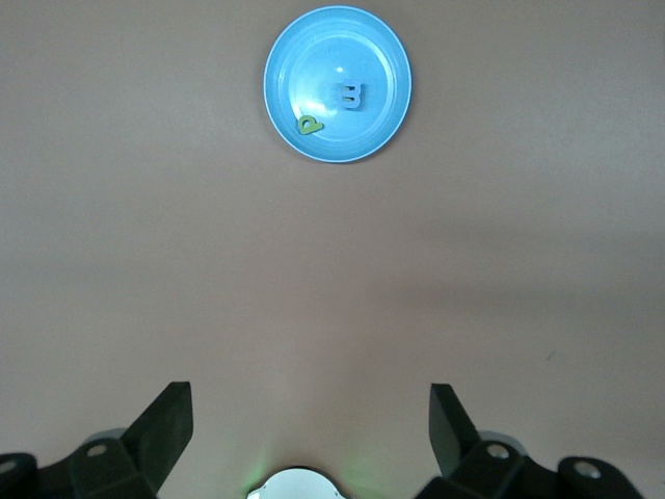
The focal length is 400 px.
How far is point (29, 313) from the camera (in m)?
0.663
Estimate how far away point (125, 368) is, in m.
0.677
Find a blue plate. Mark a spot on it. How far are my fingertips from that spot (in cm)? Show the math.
Where the fingertips would meet: pixel (310, 406), depth ≈ 16.4 cm
Blue plate: pixel (338, 72), depth ≈ 55.4 cm
Ahead = object depth - fingertip depth = 55.4 - 16.4 = 39.0 cm
Right of the fingertips ≈ 1.4 cm
Down from the fingertips ≈ -31.3 cm
Total distance = sqrt(ahead^2 + right^2 + down^2) = sqrt(39.0^2 + 1.4^2 + (-31.3)^2) = 50.0 cm
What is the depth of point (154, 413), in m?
0.124
